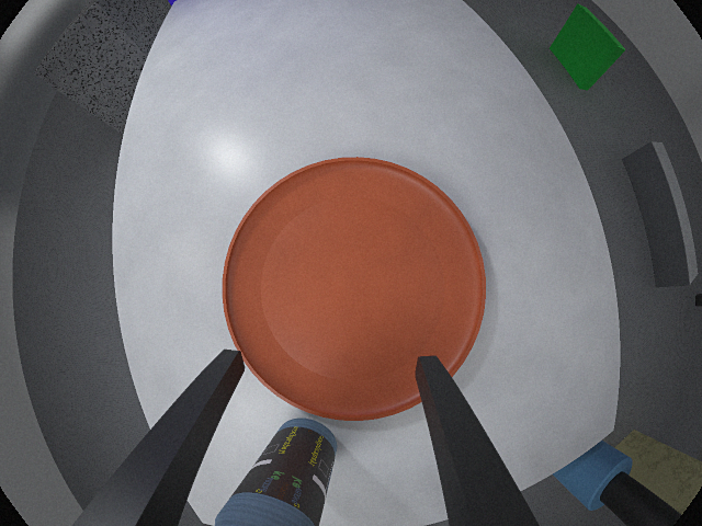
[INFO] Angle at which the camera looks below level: 83 deg
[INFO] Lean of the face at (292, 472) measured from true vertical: 0 deg
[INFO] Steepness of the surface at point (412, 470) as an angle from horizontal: 0 deg
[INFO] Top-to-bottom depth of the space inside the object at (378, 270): 0.4 inches
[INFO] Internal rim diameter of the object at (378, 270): 7.4 inches
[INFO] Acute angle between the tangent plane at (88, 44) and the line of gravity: 0 deg
